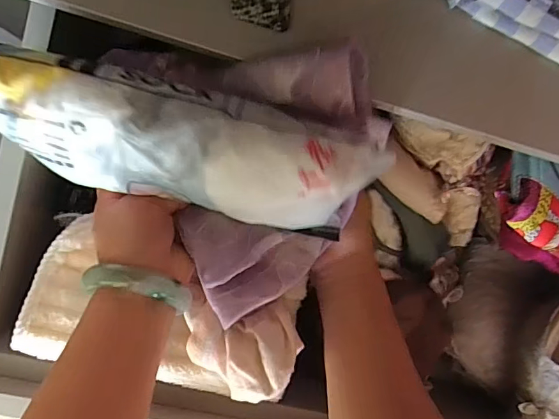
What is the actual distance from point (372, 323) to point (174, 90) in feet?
0.72

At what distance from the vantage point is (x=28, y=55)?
0.25 m

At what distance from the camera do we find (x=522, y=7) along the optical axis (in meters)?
0.29

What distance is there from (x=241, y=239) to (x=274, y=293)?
47 millimetres

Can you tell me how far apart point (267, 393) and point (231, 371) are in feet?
0.10

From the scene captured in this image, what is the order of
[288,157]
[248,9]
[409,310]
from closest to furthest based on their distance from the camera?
[288,157] < [248,9] < [409,310]

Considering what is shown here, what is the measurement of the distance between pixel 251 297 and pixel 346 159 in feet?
0.42

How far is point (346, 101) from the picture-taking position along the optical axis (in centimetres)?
27.4

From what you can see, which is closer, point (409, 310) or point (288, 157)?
point (288, 157)

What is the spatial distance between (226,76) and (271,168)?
0.08 metres

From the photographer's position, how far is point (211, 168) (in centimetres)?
26.0

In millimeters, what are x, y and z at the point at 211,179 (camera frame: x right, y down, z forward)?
(-41, -18, 264)

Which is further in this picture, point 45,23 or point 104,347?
point 45,23

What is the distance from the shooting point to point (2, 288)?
13.54 inches

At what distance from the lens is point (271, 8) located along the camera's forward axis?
283 millimetres

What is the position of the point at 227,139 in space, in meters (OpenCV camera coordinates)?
(-0.030, -0.040, 0.255)

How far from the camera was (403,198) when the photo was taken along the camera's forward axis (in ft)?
1.30

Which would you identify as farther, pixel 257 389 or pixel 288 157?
pixel 257 389

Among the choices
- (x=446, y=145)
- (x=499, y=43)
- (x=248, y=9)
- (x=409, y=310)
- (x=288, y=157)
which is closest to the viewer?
(x=288, y=157)

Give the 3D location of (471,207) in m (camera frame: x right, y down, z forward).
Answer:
(0.174, -0.001, 0.396)

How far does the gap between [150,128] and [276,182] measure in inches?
3.07

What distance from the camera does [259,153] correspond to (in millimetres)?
253

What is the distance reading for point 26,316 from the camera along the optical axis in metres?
0.32
